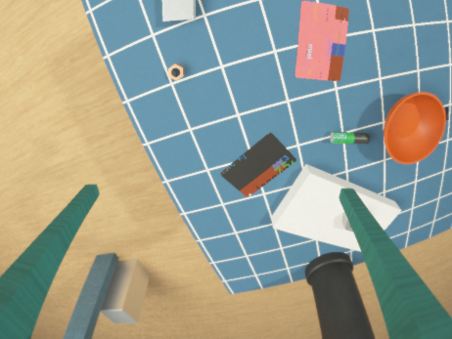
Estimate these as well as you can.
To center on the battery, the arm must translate right.
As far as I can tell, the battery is 30.8 centimetres from the camera.
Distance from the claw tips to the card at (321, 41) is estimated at 22.9 centimetres.
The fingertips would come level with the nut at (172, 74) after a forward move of 19.3 centimetres.
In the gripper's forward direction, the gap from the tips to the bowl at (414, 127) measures 20.1 centimetres.
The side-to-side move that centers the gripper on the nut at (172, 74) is 6.2 centimetres to the left.
